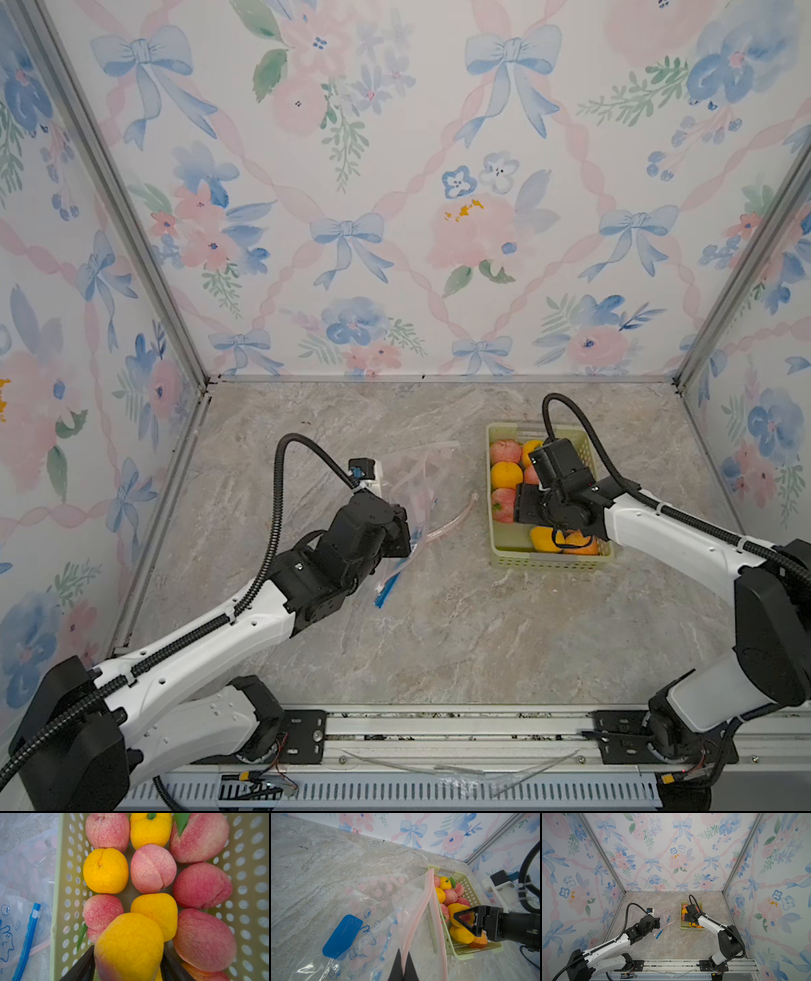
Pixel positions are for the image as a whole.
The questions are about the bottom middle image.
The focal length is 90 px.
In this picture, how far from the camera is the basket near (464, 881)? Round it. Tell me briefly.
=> Estimated at 43 centimetres.
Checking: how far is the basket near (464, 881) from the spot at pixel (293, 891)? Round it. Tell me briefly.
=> Just about 59 centimetres.
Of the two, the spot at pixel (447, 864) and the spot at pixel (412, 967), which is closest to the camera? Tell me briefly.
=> The spot at pixel (412, 967) sits closer.
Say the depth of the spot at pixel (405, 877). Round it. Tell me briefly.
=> Somewhere near 39 centimetres.
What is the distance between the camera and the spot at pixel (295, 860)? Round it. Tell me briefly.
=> Approximately 27 centimetres.
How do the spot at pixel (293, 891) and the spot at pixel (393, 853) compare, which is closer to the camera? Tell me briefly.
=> The spot at pixel (293, 891) is closer.
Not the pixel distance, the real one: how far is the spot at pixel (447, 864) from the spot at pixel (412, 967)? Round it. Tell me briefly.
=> Around 62 centimetres, point to point.
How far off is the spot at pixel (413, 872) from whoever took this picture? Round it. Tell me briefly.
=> 43 centimetres, roughly.
